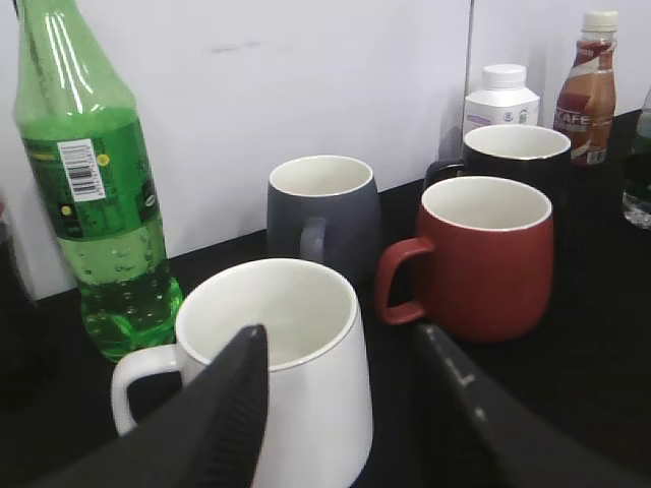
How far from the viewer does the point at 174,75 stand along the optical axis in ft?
1.252

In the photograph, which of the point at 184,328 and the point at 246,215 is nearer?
the point at 184,328

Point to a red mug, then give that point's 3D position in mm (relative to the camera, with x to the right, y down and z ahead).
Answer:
(485,259), at (92, 19, 287)

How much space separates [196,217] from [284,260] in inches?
8.03

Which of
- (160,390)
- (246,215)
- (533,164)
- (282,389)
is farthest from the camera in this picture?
(246,215)

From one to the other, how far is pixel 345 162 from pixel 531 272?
163 mm

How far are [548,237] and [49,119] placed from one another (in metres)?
0.281

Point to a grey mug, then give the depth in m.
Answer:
(323,217), 0.338 m

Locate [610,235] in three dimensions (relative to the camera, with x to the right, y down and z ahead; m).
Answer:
(0.242, 0.007, 0.428)

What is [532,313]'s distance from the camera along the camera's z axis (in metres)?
0.307

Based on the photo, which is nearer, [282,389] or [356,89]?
[282,389]

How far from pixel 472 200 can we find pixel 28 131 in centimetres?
27.0

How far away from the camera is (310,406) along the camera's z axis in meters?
0.201

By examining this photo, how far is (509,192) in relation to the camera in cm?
33.8

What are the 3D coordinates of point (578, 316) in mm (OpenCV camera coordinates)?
(168, 60, 337)

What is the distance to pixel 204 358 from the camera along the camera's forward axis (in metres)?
0.204

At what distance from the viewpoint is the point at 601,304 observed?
0.347 metres

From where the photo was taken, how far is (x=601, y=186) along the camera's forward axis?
0.517 metres

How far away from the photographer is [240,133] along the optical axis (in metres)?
0.429
